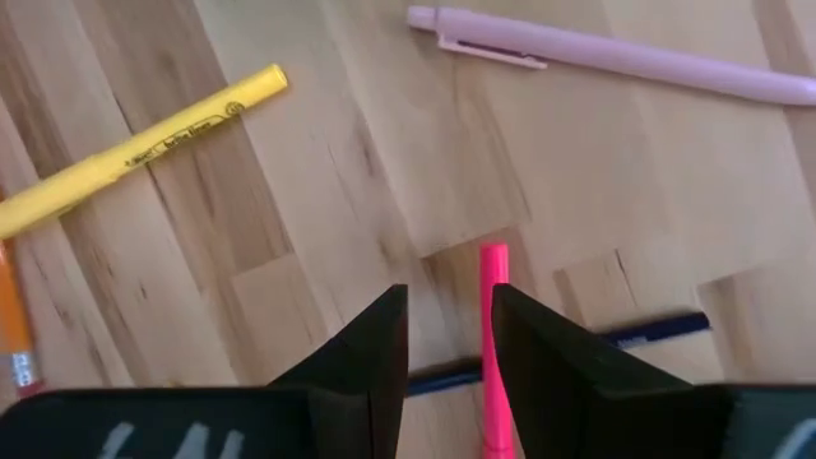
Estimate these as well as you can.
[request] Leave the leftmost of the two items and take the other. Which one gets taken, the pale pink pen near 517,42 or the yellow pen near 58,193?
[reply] the pale pink pen
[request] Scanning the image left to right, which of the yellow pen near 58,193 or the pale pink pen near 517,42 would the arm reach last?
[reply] the pale pink pen
